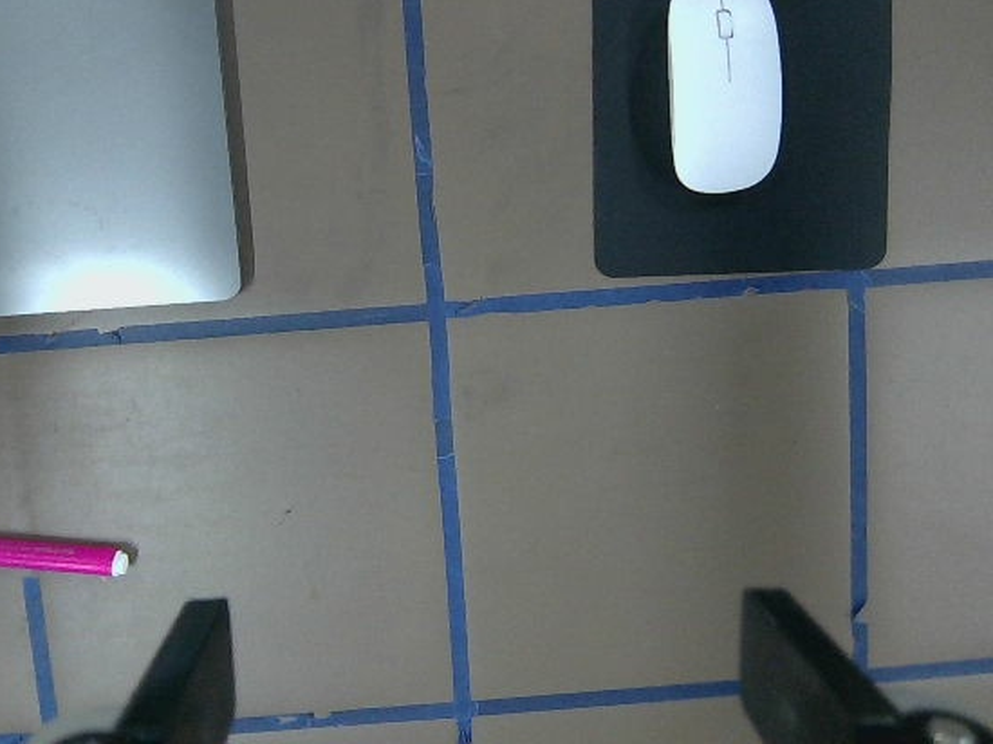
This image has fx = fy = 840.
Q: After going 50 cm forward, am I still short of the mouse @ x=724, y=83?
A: Nope.
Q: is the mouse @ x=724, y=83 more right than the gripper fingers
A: Yep.
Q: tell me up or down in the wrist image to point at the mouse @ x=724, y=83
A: Up.
